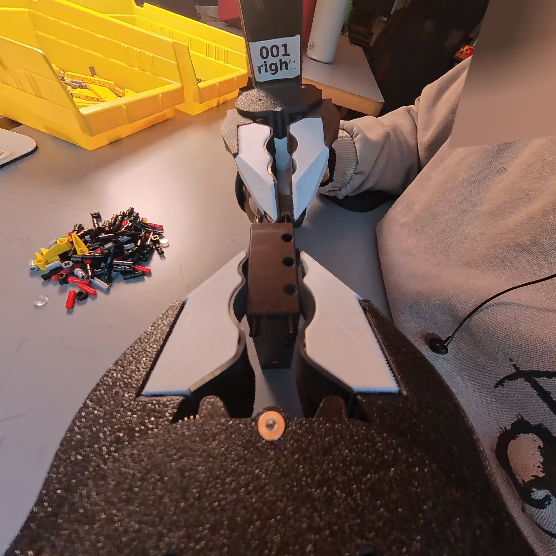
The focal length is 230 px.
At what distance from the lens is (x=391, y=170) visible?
33.2 centimetres

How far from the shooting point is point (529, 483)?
13.7cm

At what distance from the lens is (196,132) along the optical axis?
415mm

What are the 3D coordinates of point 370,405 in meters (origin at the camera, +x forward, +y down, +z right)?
(0.060, 0.033, 0.024)

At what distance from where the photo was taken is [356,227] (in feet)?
1.109

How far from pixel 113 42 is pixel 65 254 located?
1.367 ft

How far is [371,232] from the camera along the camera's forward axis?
336mm

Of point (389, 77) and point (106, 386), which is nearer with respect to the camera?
point (106, 386)

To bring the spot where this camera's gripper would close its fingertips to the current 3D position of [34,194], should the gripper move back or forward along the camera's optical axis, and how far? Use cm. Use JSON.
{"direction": "forward", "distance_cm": 9.9}

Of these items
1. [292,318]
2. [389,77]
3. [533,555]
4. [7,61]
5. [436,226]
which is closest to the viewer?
[533,555]

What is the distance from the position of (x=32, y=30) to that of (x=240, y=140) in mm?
566

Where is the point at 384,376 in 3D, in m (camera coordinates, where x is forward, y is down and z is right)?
(0.067, 0.028, 0.030)

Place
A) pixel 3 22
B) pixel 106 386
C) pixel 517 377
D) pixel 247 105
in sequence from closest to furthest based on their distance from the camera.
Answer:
1. pixel 106 386
2. pixel 517 377
3. pixel 247 105
4. pixel 3 22

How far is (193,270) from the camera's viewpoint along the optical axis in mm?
234

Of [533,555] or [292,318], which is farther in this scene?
[292,318]

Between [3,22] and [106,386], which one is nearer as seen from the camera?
[106,386]

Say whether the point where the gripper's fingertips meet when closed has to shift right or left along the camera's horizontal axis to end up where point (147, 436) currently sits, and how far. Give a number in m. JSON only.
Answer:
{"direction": "left", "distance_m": 0.030}

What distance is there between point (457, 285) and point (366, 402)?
7.15 inches

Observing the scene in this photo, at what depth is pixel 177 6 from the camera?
2.518 ft

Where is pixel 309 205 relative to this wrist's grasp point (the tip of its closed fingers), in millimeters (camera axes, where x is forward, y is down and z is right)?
(-7, -31, 19)

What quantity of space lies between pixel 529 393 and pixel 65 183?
45.9cm

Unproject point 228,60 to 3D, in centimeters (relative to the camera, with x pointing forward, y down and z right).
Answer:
(53.1, -49.4, -11.2)

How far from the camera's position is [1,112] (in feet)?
1.048

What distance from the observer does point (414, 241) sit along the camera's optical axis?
0.244 metres

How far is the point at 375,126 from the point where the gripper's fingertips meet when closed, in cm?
27.2

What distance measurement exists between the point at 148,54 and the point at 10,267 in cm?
40.2

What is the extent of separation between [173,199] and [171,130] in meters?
0.194
